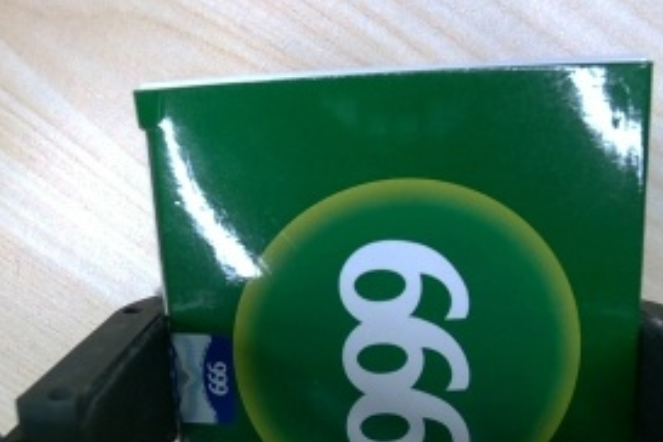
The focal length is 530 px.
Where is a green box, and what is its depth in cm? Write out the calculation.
Pixel: (399, 210)
Opposite edges: (172, 335), (638, 317)
Span in pixels = √((638 - 172)² + (335 - 317)²) = 466 px
Physical span ≈ 7.0 cm
Distance = focal length · physical span / span in pixels = 530 · 7.0 / 466 = 8.0 cm
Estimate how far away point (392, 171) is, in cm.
7.4
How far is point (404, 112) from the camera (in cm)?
7.2
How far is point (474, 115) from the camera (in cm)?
7.1
